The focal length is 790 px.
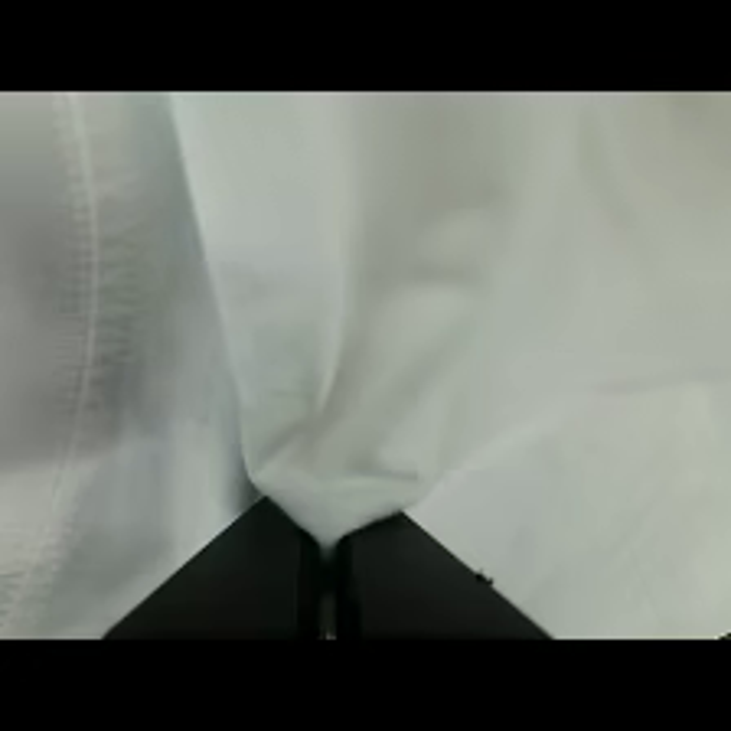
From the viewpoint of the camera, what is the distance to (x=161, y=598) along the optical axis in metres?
0.117

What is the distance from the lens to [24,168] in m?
0.131

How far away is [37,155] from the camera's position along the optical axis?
0.429ft
